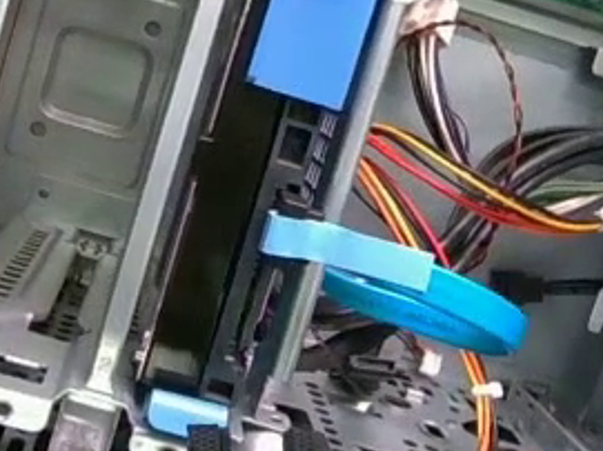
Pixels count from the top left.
Q1. does point (116, 67) sit closer to the lens than the disk @ (305, 41) does
True or false?
A1. False.

Q2. Need the farther of the metal drive cage @ (58, 141) and point (472, 365) from the camera.
A2. metal drive cage @ (58, 141)

Q3. camera to point (145, 94) distance pls
(in meters) Leave out the unit.
A3. 0.325

Q4. Depth-wise, which is further back, point (241, 343) or point (559, 396)?
A4. point (559, 396)

